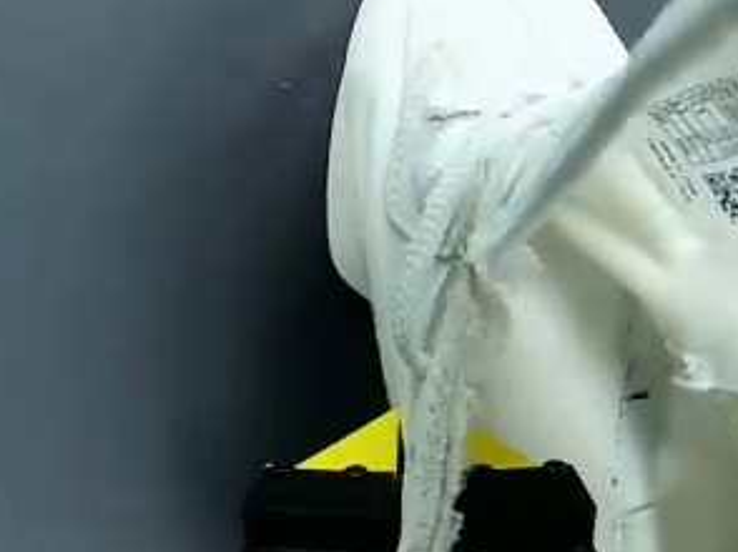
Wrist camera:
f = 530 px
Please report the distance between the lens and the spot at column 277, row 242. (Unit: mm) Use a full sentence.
From where the picture was taken, the spot at column 277, row 242 is about 177 mm away.
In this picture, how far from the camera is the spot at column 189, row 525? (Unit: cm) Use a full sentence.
The range from the camera to the spot at column 189, row 525 is 16.1 cm.
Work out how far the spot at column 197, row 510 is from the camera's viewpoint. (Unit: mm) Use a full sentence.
Measured from the camera, the spot at column 197, row 510 is 162 mm away.
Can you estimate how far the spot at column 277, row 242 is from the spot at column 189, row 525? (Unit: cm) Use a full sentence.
The segment joining the spot at column 189, row 525 and the spot at column 277, row 242 has a length of 10.4 cm.
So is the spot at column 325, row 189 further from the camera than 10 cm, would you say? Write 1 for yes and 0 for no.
1
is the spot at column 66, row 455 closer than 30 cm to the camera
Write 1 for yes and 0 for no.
1
